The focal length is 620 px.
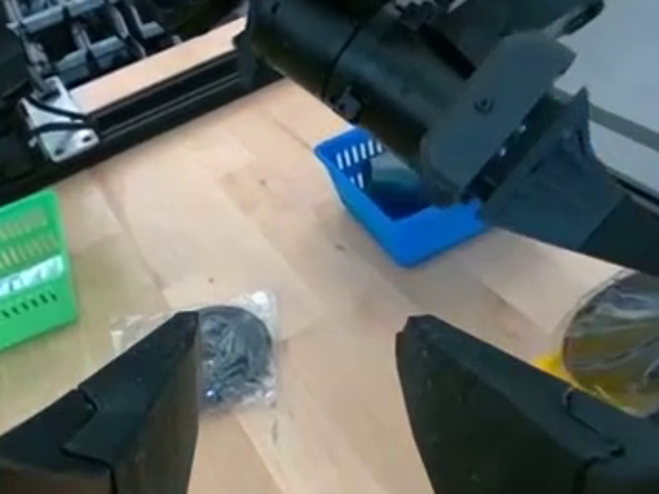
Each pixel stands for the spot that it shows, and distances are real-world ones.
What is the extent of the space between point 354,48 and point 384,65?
0.050 ft

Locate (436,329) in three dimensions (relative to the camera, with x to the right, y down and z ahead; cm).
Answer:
(1.6, 1.3, 10.0)

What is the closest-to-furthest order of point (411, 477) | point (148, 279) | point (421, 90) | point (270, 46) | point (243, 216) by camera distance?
point (421, 90) < point (270, 46) < point (411, 477) < point (148, 279) < point (243, 216)

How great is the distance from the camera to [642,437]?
6.9cm

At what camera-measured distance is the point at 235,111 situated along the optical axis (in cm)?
63.9

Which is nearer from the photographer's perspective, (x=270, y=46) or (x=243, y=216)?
(x=270, y=46)

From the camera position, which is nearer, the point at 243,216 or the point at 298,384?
the point at 298,384

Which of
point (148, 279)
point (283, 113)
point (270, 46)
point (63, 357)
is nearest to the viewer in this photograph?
point (270, 46)

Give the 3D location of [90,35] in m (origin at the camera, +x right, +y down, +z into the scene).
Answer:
(-0.854, -0.761, 2.102)

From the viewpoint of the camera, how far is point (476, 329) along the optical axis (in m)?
0.409

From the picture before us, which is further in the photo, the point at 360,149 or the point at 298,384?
the point at 360,149

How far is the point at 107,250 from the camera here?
19.83 inches

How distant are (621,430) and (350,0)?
0.229m

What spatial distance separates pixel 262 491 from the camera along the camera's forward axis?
0.343 m

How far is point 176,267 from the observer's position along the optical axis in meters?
0.481

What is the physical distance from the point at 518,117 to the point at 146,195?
0.421m

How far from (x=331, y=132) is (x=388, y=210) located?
14.3 centimetres

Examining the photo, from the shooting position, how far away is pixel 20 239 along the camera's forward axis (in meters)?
0.485

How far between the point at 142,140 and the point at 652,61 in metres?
2.000

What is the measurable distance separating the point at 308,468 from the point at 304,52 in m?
0.224

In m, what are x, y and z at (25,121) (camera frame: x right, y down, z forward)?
(-0.292, -0.121, 0.558)

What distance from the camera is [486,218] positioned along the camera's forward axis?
9.48 inches

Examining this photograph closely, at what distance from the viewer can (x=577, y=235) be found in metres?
0.247
